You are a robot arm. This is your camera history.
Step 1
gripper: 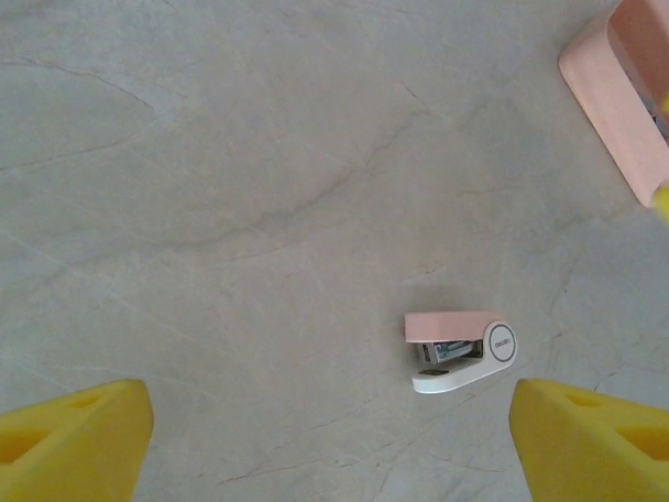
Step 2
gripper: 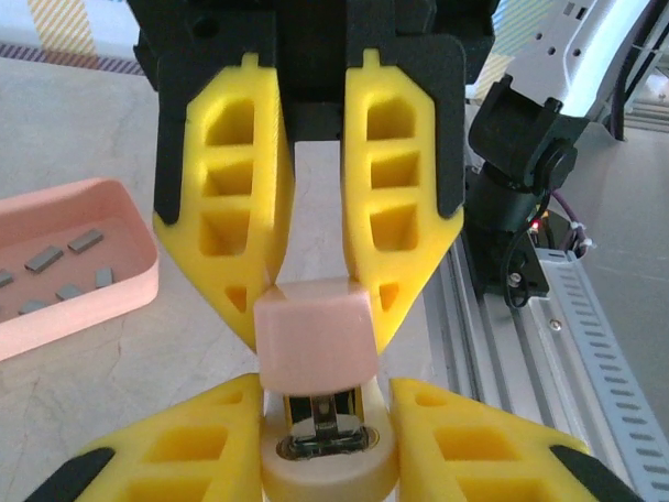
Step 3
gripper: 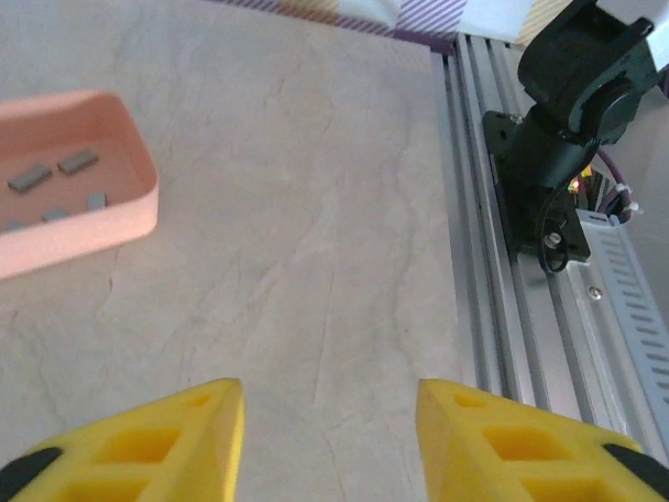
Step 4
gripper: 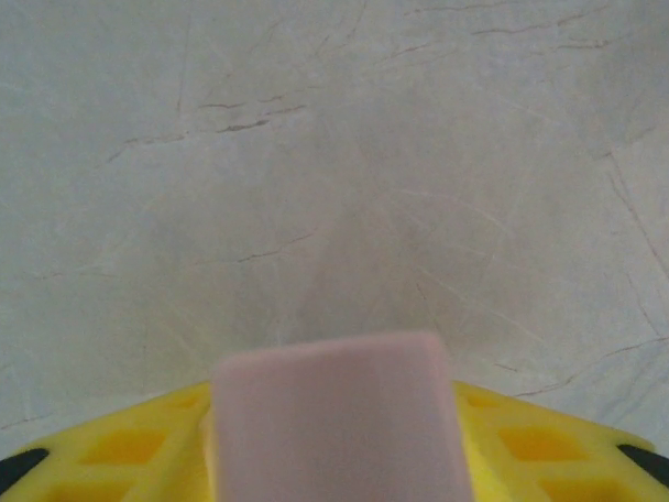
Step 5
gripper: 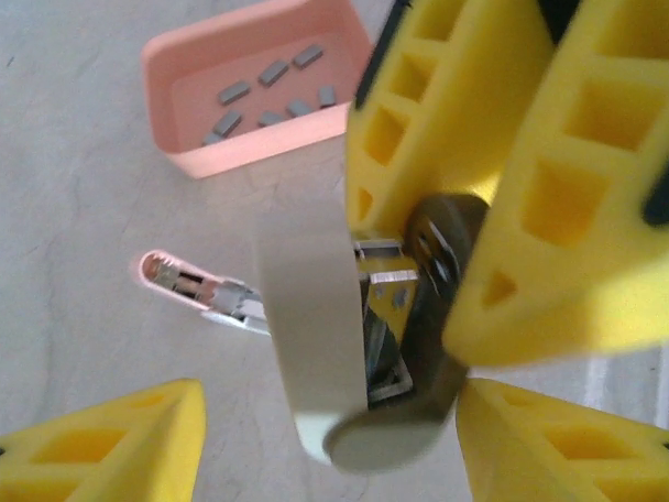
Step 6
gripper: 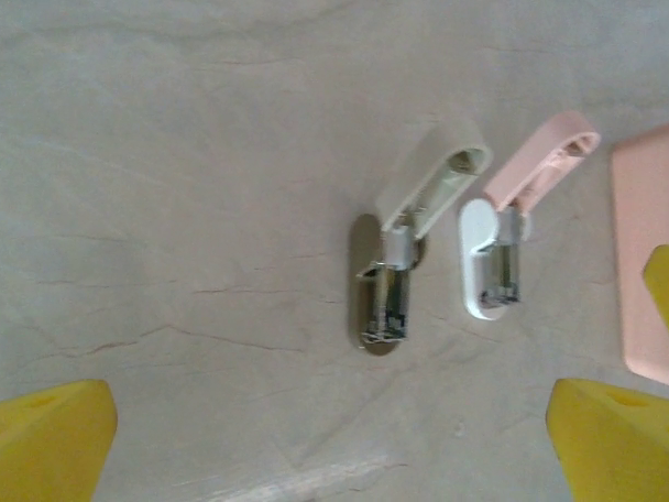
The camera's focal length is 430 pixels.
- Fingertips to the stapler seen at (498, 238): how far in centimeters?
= 16.5
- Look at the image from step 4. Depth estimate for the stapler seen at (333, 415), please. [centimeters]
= 8.8
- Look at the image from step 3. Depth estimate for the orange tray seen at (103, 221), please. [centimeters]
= 27.2
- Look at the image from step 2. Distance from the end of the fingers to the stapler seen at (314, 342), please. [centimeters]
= 2.6
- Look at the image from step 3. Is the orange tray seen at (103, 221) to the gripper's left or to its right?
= left
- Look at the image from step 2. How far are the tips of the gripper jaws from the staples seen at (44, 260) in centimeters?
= 35.5
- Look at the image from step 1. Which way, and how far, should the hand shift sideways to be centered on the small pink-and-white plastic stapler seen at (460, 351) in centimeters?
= right by 7.3
